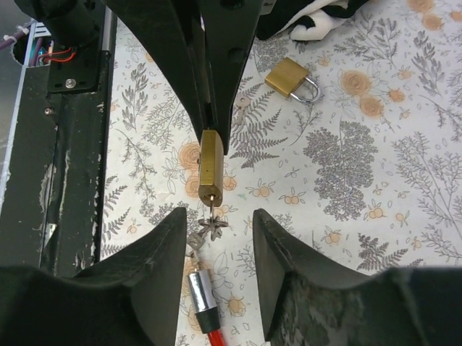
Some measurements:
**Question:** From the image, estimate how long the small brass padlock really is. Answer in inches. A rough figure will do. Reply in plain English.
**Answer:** It comes to about 3 inches.

